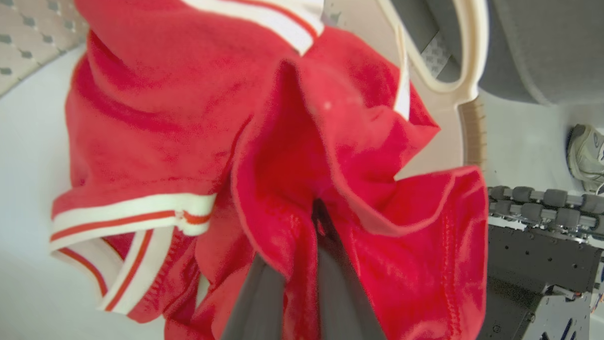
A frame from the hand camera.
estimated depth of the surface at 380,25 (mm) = 141
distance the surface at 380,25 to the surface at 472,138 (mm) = 82
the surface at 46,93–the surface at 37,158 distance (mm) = 36
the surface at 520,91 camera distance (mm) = 374
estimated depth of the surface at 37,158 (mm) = 122
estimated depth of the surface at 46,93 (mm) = 125
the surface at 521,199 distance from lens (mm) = 370
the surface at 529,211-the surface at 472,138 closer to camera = surface at 472,138
